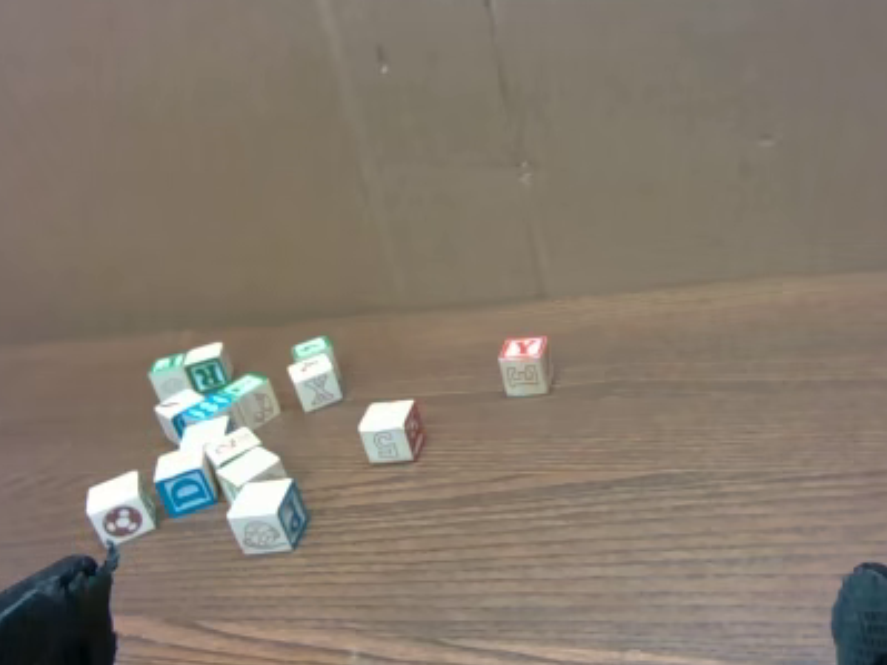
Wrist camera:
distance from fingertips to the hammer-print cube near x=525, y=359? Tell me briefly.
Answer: About 40.1 cm.
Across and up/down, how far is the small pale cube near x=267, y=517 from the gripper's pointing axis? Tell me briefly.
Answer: The gripper should go 12.4 cm left and 18.4 cm down.
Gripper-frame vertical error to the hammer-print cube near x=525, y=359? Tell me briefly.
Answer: You'd move 15.0 cm down.
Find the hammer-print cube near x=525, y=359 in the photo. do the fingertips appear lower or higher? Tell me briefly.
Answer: In the photo, the fingertips appear lower than the hammer-print cube near x=525, y=359.
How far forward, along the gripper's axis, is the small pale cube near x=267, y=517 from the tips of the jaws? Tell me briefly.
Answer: 24.4 cm.
